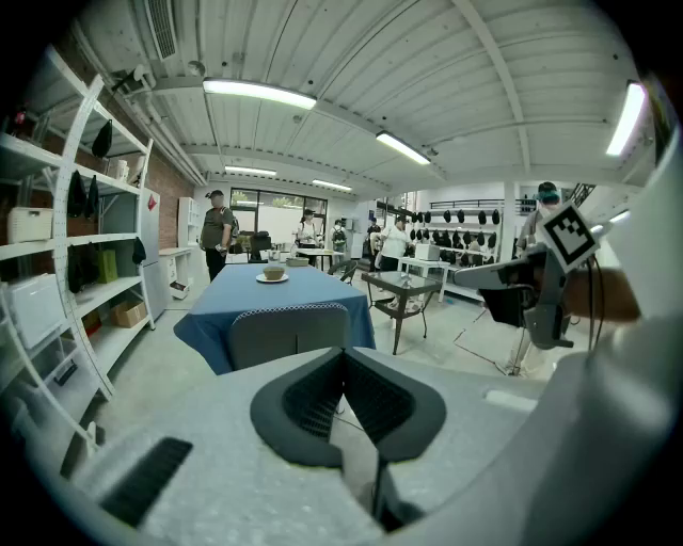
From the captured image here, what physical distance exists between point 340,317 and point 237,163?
490.6cm

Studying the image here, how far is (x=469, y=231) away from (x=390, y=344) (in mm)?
2693

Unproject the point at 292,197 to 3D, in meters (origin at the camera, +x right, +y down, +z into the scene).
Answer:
(-1.715, -2.575, 5.267)

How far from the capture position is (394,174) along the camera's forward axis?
3.888 m

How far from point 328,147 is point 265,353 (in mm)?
3706

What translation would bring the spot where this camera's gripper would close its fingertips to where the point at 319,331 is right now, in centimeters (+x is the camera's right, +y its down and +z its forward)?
(-7.2, 12.3, 34.0)

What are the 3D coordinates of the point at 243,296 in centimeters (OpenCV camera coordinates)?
(-33.3, 9.0, 49.7)

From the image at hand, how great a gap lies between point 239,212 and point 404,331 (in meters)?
5.608

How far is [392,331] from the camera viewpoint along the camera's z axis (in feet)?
5.896

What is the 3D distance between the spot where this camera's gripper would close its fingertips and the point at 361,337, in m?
0.591

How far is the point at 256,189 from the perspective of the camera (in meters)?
4.648

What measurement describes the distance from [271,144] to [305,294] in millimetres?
3646

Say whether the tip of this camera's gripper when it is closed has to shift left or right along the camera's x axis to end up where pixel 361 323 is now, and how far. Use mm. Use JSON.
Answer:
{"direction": "right", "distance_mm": 72}

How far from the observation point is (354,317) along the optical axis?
2.016 feet

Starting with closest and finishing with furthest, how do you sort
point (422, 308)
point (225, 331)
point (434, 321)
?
1. point (225, 331)
2. point (422, 308)
3. point (434, 321)

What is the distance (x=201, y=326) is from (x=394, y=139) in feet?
9.166

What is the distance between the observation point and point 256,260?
337.3cm

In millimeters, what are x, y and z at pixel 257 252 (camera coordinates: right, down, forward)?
(-1997, -442, 3572)

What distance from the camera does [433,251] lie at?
2.565m

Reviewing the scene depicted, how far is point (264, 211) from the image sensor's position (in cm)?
494.4

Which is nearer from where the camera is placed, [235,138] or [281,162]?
[235,138]

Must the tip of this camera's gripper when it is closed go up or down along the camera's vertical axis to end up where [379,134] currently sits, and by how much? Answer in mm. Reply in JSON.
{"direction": "up", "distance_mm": 1972}

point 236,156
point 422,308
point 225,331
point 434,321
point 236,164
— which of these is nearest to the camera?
point 225,331

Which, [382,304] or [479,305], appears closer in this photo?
[382,304]

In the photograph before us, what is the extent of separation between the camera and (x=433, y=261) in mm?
2549

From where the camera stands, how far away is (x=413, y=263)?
2.346 metres
